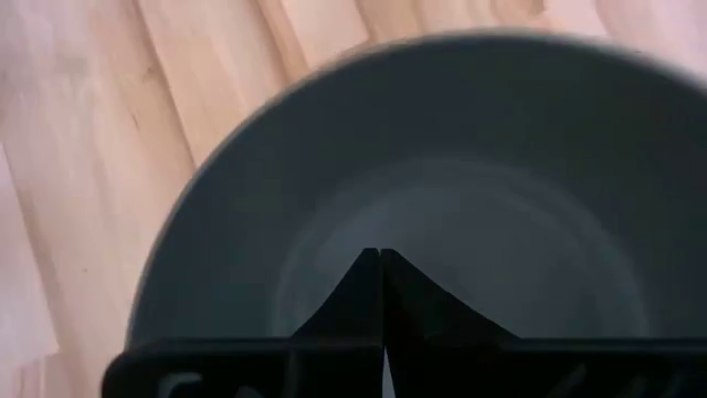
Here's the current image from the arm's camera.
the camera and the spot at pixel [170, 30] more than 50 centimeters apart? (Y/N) N
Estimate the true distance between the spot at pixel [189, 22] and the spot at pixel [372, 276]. 24.6 centimeters
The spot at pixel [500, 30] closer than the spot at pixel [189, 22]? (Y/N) Y
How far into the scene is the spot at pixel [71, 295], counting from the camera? 24.5 centimeters
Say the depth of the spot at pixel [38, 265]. 25.2 centimeters
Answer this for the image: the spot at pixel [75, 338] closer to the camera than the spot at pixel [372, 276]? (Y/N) N
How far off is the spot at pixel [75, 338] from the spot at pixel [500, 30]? 33.9 centimeters
